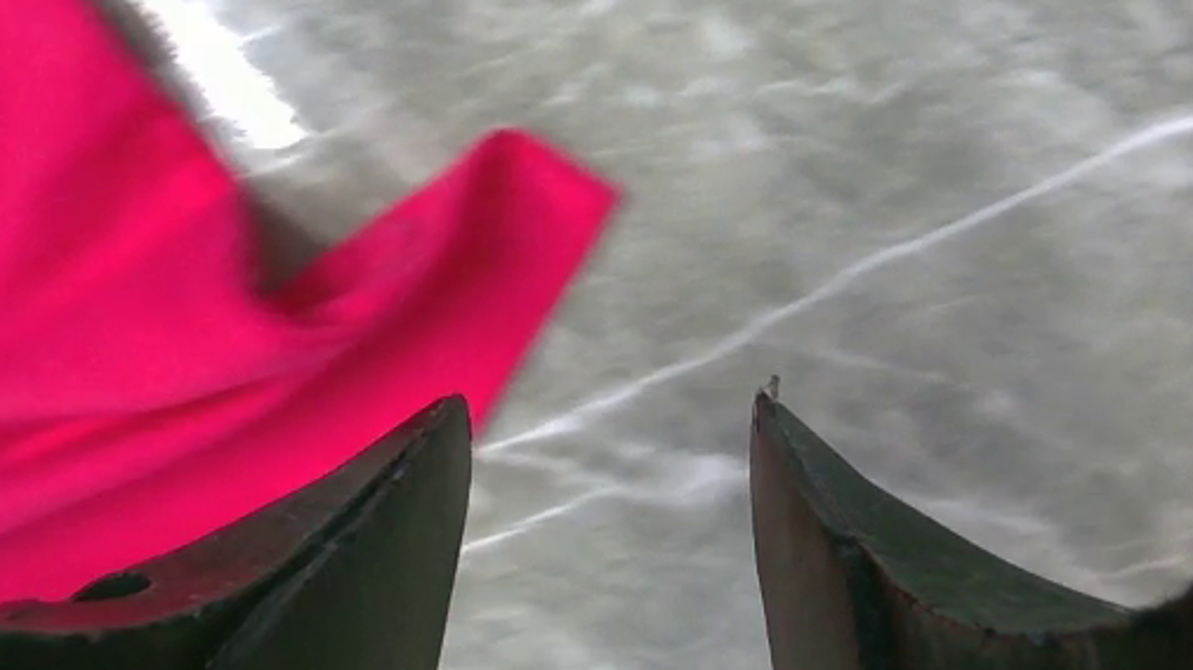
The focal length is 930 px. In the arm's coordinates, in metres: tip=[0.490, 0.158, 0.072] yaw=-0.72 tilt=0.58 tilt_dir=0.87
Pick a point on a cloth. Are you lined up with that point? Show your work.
Cloth: at (93, 392)
Spot straight below the gripper: (620, 315)
Error right in the image ≈ -0.119 m
Error up in the image ≈ -0.018 m
Image right, in the arm's axes = (cos(yaw), sin(yaw)) = (cos(-0.72), sin(-0.72)) = (0.752, -0.659)
Image up, in the arm's axes = (-sin(yaw), cos(yaw)) = (0.659, 0.752)
Move = error right × image right + error up × image up = -0.119 × (0.752, -0.659) + (-0.018) × (0.659, 0.752) = (-0.101, 0.065) m
Target = tip + move = (0.490, 0.158) + (-0.101, 0.065) = (0.389, 0.223) m
Distance to move = √((-0.101)² + 0.065²) = 0.120 m
Lined up (within 0.02 m)? 0.120 ≥ 0.02, so no
